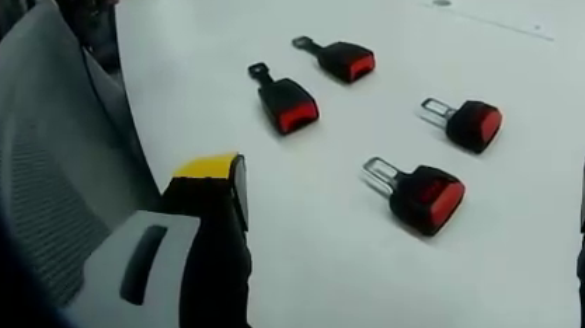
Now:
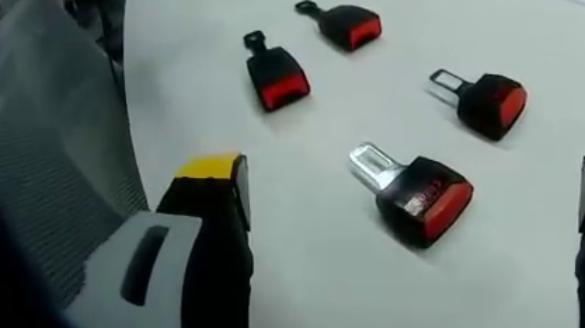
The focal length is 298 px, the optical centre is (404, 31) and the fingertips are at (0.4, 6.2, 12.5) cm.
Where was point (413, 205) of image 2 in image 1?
[420, 200]
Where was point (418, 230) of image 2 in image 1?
[426, 220]
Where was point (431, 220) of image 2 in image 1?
[436, 212]
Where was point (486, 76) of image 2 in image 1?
[467, 102]
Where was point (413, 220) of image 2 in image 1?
[421, 213]
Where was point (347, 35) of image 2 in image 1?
[346, 69]
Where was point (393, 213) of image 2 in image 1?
[403, 209]
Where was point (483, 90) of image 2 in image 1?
[466, 114]
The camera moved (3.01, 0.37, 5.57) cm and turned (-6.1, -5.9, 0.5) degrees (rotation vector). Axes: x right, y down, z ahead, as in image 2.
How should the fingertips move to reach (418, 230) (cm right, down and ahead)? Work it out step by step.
Same point in image 1: (426, 220)
Lens distortion: large, but it mostly cancels out here
With the camera's turn undone = (426, 220) rotated by (6.1, 5.9, -0.5) degrees = (456, 180)
Parallax in y = 180 - 230 = -50 px
Pixels from centre = 180 - 31 = 149 px
Depth = (focal length * move down - pixels from centre * move ahead) / parallax = (298 * 0.37 - 149 * 5.57) / (-50) = (110.26 - 829.93) / (-50) = -719.67 / (-50) = 14.4 cm
Right of the camera: about 0.8 cm
Down from the camera: about 11.5 cm
From the fingertips = (right, down, depth) - fingertips = (0.8, 11.5, 14.4) - (0.4, 6.2, 12.5) = (0.4, 5.3, 1.9) cm
Between the fingers? no
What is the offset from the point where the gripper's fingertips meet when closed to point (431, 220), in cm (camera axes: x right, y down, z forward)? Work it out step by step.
Same point in image 1: (436, 212)
Lens distortion: large, but it mostly cancels out here
With the camera's turn undone = (436, 212) rotated by (6.1, 5.9, -0.5) degrees = (466, 173)
Parallax in y = 173 - 220 = -47 px
Pixels from centre = 173 - 31 = 142 px
Depth = (focal length * move down - pixels from centre * move ahead) / parallax = (298 * 0.37 - 142 * 5.57) / (-47) = (110.26 - 790.94) / (-47) = -680.68 / (-47) = 14.5 cm
Right of the camera: about 1.5 cm
Down from the camera: about 10.8 cm
From the fingertips = (right, down, depth) - fingertips = (1.5, 10.8, 14.5) - (0.4, 6.2, 12.5) = (1.1, 4.6, 2.0) cm
Between the fingers? no
